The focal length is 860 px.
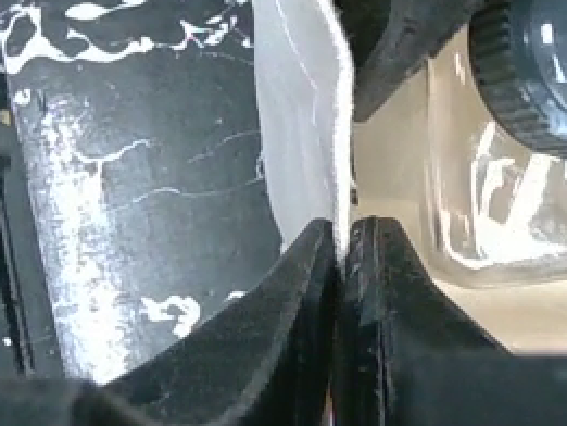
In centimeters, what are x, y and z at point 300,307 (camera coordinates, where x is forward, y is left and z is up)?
(10.2, -0.2, -1.1)

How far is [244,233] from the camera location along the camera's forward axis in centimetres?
36.0

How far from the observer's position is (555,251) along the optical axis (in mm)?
170

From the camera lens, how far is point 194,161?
359 mm

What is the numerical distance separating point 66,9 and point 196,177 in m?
0.086

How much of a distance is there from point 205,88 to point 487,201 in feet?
0.681

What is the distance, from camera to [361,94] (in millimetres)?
139

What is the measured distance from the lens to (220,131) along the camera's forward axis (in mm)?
358

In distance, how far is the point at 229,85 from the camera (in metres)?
0.357

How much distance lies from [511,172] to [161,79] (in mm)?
220

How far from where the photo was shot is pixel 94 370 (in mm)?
362

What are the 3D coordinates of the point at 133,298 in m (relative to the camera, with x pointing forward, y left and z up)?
(0.361, 0.059, -0.034)

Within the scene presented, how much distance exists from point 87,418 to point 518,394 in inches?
0.68

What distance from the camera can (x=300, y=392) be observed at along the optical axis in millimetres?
95

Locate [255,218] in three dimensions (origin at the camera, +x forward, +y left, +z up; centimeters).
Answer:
(36.0, 1.1, -0.2)

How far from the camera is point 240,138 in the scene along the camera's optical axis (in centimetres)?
35.8

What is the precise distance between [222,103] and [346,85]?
22.6 centimetres

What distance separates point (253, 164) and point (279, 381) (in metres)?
0.282
